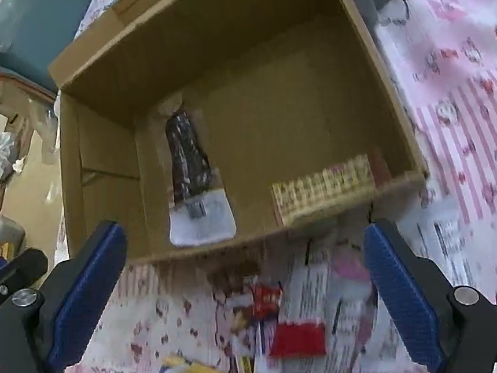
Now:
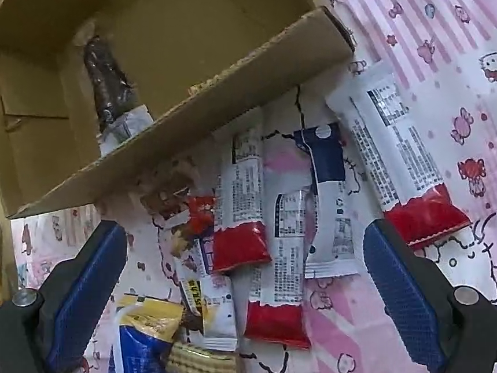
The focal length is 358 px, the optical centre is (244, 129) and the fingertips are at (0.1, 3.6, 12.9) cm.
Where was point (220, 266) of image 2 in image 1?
[278, 352]
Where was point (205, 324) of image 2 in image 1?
out of view
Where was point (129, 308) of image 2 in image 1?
[177, 369]
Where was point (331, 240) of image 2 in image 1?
[380, 346]
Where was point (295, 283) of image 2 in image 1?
out of view
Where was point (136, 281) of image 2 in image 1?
[185, 344]
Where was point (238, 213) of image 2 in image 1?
[304, 311]
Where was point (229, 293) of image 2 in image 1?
out of view
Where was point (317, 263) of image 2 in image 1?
[364, 361]
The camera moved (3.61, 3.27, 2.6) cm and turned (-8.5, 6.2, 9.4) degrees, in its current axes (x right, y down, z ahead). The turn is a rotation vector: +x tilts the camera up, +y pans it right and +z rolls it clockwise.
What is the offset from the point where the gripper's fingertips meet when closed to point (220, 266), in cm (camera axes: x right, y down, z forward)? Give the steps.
Same point in image 1: (278, 352)
Lens distortion: too large to triangulate
Estimated depth ≈ 20.3 cm
Right of the camera ≈ -1.5 cm
Down from the camera ≈ 8.2 cm
From the fingertips = (right, down, depth) - fingertips = (-1.5, 8.2, 20.3) - (0.1, 3.6, 12.9) = (-1.6, 4.6, 7.4) cm
Would the fingertips close on that exact spot? no
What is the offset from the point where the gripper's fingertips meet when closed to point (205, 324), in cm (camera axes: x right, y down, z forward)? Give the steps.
Same point in image 1: out of view, so can't triangulate
Estimated depth ≈ 20.5 cm
Right of the camera ≈ -2.5 cm
Down from the camera ≈ 12.5 cm
From the fingertips = (right, down, depth) - fingertips = (-2.5, 12.5, 20.5) - (0.1, 3.6, 12.9) = (-2.6, 8.9, 7.6) cm
Would the fingertips close on that exact spot? no
